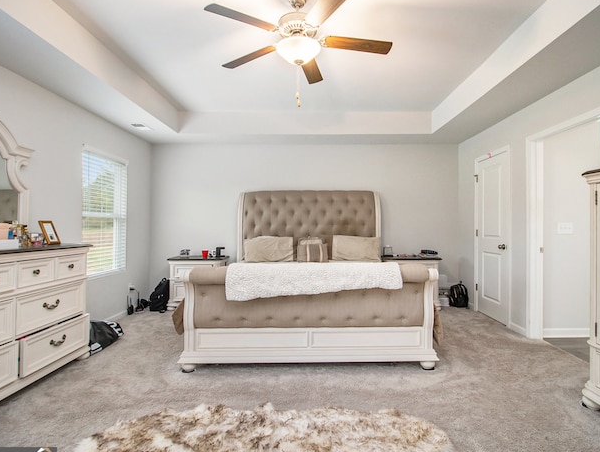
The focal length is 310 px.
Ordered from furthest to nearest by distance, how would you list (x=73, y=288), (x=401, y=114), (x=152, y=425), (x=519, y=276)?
(x=401, y=114) > (x=519, y=276) > (x=73, y=288) > (x=152, y=425)

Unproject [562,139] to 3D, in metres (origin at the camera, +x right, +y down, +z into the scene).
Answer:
(2.83, -0.93, 3.34)

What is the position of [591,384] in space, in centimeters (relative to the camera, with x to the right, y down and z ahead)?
(188, 102, 198)

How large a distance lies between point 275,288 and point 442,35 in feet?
8.28

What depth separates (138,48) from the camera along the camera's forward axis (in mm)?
2906

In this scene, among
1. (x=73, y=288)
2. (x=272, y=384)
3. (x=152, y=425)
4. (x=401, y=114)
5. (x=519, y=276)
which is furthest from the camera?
(x=401, y=114)

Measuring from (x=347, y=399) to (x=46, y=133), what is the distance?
358 centimetres

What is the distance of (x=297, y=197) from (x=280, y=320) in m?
2.63

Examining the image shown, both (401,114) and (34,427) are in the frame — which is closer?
(34,427)

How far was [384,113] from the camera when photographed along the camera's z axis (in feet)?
14.8

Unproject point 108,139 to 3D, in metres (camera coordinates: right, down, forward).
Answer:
(-2.41, -1.09, 4.01)

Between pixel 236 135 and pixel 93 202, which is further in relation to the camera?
pixel 236 135

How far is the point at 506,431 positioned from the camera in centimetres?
176

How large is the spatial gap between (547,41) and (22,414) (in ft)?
14.2

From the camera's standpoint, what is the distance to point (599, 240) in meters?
1.96

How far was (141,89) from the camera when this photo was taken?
3.50 m

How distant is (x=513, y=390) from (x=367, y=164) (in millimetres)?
3606

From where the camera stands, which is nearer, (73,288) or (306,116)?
(73,288)

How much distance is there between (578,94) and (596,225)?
151cm

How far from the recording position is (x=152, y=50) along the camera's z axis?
9.62 feet

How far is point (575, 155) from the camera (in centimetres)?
331

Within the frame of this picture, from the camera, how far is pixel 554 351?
2933mm

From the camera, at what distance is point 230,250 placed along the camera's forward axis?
5061mm
